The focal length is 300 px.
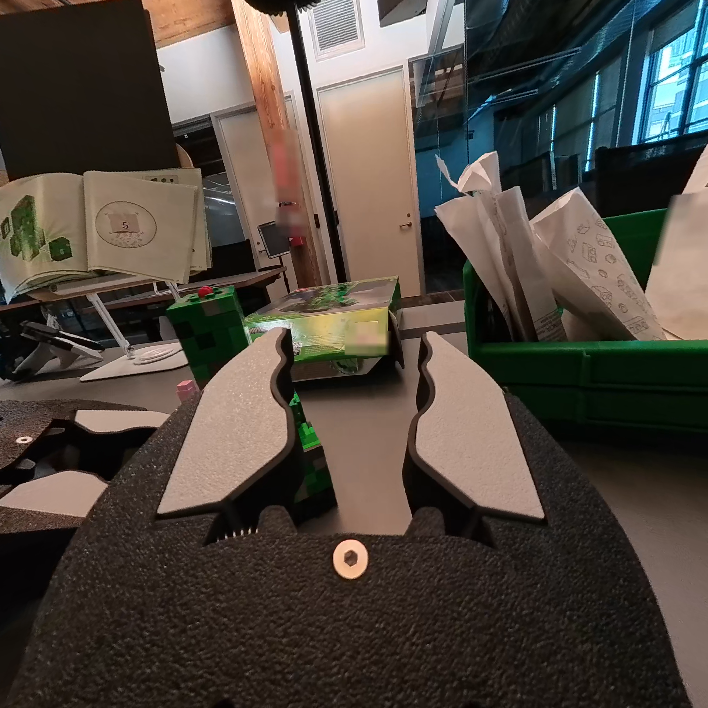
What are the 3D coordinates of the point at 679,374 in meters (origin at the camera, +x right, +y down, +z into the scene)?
(0.178, 0.011, 0.162)

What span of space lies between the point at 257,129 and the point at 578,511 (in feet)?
14.37

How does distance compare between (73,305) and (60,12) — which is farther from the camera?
(73,305)

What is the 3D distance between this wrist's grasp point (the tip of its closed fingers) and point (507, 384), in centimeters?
12.5

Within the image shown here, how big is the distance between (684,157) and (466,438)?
1253 millimetres

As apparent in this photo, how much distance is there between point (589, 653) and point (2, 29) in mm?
951

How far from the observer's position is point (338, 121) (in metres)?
3.28

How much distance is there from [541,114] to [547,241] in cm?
607.5

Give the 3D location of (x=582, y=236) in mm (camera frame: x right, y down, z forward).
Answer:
(162, -83, 211)

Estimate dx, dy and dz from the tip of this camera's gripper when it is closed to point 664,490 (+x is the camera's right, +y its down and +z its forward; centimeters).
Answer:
(17.6, 8.7, 2.6)

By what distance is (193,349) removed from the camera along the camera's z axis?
155 mm

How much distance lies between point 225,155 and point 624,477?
175.72 inches

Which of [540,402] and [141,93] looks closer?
[540,402]

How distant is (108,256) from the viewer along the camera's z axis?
476mm

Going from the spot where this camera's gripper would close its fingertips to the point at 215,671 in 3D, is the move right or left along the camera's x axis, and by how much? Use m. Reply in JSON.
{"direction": "left", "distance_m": 0.018}

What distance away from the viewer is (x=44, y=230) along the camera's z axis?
18.67 inches

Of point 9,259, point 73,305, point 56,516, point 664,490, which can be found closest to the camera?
point 56,516

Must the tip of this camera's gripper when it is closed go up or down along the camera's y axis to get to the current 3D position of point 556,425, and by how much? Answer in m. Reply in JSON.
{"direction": "down", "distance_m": 0.061}

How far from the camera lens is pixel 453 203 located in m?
0.20

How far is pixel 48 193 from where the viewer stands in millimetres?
486

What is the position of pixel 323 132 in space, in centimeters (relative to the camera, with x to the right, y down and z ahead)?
(-34.6, -248.7, 334.2)

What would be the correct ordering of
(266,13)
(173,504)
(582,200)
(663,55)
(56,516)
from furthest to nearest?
(663,55), (266,13), (582,200), (56,516), (173,504)

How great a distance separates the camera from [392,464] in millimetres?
224

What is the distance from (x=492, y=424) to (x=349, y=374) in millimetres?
257

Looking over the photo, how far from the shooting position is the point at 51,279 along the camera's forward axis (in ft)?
1.58

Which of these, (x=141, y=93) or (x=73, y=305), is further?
(x=73, y=305)

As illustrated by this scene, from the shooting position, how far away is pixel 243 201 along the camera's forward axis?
375.0 cm
